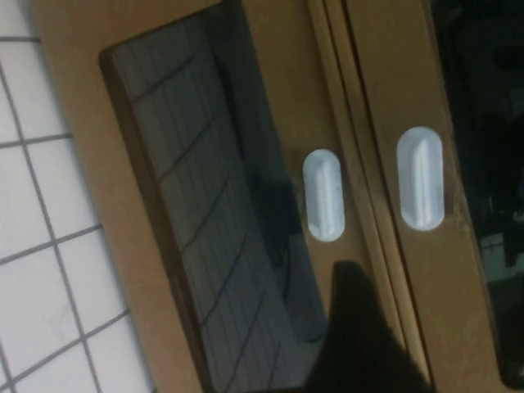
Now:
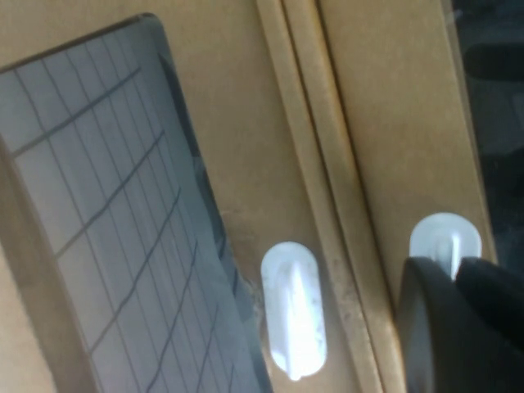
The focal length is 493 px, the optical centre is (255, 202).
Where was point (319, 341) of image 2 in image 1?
[340, 216]
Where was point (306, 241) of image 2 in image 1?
[332, 148]
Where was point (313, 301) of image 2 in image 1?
[336, 188]
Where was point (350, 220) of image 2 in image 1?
[362, 132]
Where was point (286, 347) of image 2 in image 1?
[319, 221]
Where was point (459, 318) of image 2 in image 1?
on the gripper
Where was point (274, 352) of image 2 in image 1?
[310, 225]
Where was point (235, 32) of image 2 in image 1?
[289, 9]
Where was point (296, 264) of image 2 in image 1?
[326, 163]
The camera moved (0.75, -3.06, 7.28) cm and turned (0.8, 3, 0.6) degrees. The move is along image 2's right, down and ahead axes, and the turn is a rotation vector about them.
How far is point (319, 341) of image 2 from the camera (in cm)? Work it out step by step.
In image 1: (340, 216)
Lens distortion: small
Without the rotation = (340, 216) rotated by (-0.8, -3, -0.6) degrees = (314, 222)
Shift in y = 222 − 341 = -119 px
Pixels from centre = 222 − 202 = 20 px
Depth = (focal length × move down − pixels from centre × move ahead) / shift = (493 × (-3.06) − 20 × 7.28) / (-119) = (-1508.58 − 145.6) / (-119) = -1654.18 / (-119) = 13.9 cm
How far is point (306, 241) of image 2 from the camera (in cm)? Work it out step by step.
In image 1: (332, 148)
Lens distortion: small
Without the rotation = (332, 148) rotated by (-0.8, -3, -0.6) degrees = (305, 155)
Shift in y = 155 − 241 = -86 px
Pixels from centre = 155 − 202 = -47 px
Depth = (focal length × move down − pixels from centre × move ahead) / shift = (493 × (-3.06) − (-47) × 7.28) / (-86) = (-1508.58 − (-342.16)) / (-86) = -1166.42 / (-86) = 13.6 cm
